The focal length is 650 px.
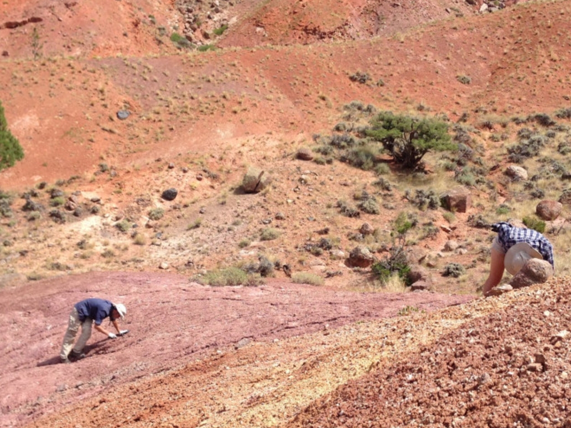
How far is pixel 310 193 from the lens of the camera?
22484 mm

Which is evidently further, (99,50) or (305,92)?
(99,50)

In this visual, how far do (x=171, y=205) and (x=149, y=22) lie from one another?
89.8 ft

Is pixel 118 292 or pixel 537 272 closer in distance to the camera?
pixel 537 272

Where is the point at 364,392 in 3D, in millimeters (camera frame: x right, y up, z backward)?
(637, -1439, -5215)

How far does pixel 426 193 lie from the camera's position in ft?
73.7

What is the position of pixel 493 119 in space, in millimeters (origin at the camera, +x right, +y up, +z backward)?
(10220, 4642, -31335)

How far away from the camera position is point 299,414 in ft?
17.7

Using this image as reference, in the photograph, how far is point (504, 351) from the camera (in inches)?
195

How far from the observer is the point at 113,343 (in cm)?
1154

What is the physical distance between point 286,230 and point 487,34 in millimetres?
26633

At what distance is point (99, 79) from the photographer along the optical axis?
102ft

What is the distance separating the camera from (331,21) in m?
46.1

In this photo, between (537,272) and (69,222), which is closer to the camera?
(537,272)

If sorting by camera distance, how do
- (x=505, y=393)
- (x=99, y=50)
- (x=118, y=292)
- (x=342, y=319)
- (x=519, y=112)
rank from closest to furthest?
1. (x=505, y=393)
2. (x=342, y=319)
3. (x=118, y=292)
4. (x=519, y=112)
5. (x=99, y=50)

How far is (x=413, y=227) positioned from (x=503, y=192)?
5.51 metres

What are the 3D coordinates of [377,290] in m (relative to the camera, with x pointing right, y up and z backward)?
(1.93, -1.59, -13.52)

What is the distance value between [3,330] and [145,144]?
15.5 m

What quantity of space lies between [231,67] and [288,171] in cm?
1234

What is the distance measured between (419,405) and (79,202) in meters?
19.7

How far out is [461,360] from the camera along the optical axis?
510 centimetres

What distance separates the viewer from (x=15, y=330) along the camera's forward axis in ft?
42.8

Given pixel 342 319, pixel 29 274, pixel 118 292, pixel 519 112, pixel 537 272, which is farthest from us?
pixel 519 112
